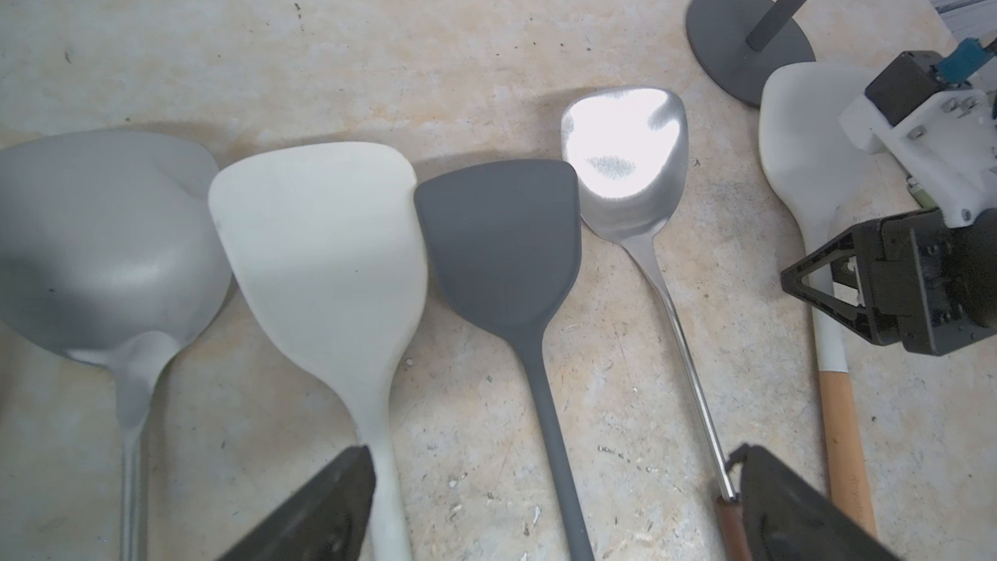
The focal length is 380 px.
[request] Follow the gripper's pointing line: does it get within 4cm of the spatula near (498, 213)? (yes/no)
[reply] yes
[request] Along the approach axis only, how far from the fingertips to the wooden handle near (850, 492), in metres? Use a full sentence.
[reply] Counting only the direction the gripper points, the wooden handle near (850, 492) is ahead of the jaw tips by 0.082m.
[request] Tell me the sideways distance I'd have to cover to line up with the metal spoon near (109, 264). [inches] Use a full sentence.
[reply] With respect to the gripper tips, the lateral displacement of the metal spoon near (109, 264) is 7.7in to the left.
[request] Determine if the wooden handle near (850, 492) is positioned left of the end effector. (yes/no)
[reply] no
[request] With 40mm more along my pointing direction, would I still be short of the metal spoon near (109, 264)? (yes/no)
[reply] yes
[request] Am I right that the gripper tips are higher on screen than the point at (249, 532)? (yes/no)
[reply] Yes.
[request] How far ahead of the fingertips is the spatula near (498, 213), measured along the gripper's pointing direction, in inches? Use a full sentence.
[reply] The spatula near (498, 213) lies ahead of the gripper tips, along the gripper axis, by 5.1in.
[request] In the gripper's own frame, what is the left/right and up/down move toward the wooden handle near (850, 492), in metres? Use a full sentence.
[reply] To line the gripper up with the wooden handle near (850, 492) in its own frame, it should move 0.192m to the right and 0.148m down.
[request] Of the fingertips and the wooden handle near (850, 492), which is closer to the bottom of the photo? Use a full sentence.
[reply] The wooden handle near (850, 492) is nearer the bottom of the photo than the fingertips.
